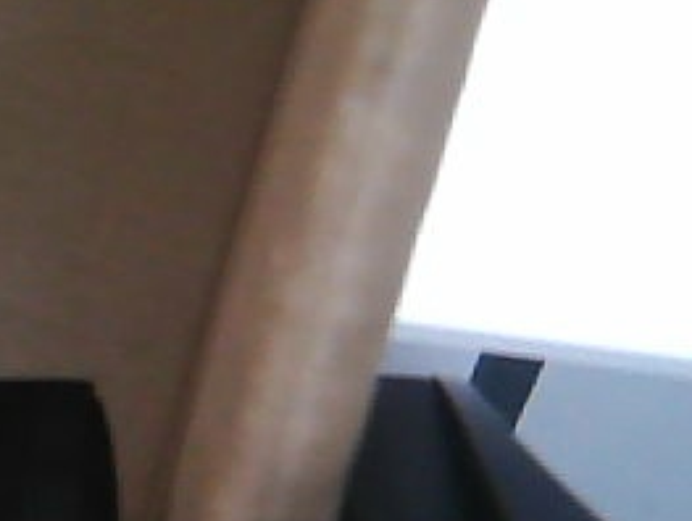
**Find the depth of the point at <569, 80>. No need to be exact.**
About 48 centimeters.

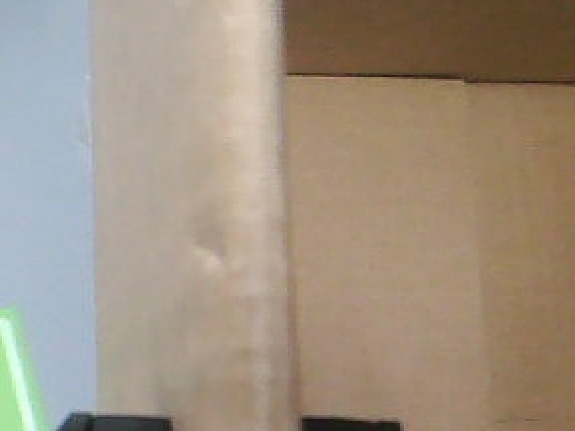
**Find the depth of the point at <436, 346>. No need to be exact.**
About 35 centimeters.

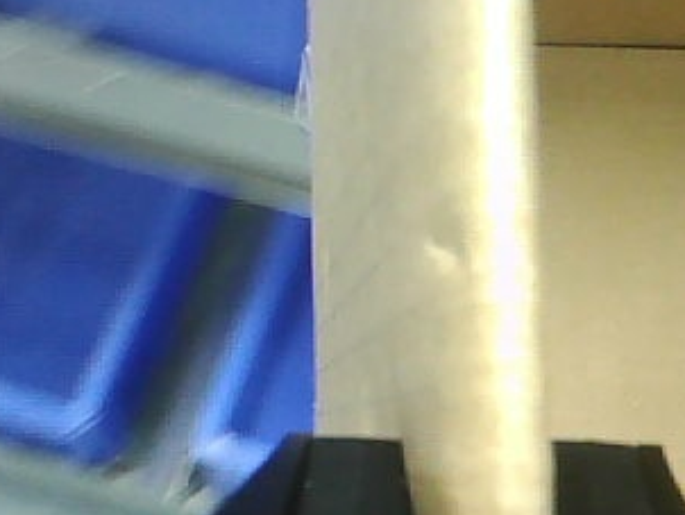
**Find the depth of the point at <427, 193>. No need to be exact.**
About 11 centimeters.

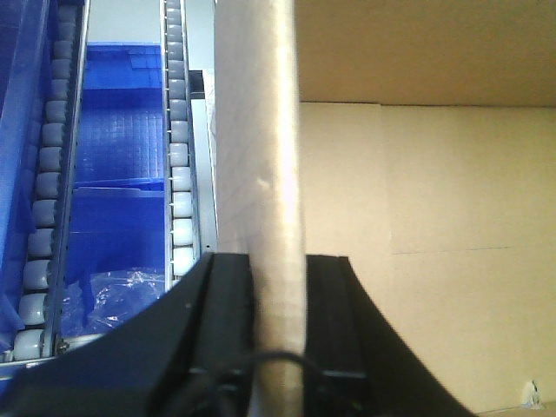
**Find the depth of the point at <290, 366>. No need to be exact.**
About 9 centimeters.

